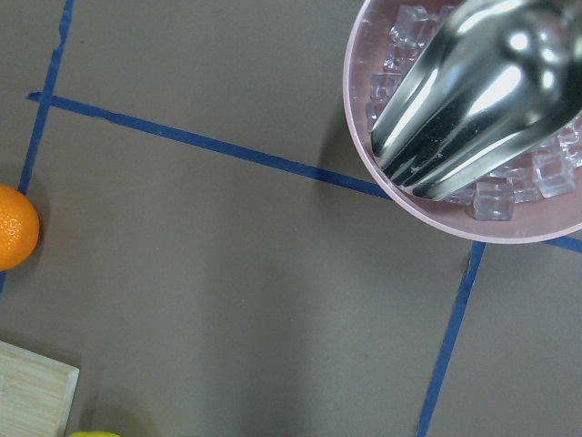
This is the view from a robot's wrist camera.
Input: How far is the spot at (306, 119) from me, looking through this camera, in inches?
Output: 14.3 in
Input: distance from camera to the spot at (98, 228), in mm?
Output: 384 mm
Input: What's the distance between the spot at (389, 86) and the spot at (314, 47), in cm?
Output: 8.4 cm
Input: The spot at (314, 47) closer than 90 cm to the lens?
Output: yes
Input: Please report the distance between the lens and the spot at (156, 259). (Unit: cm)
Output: 37.9 cm
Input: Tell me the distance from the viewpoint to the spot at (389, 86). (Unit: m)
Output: 0.316 m
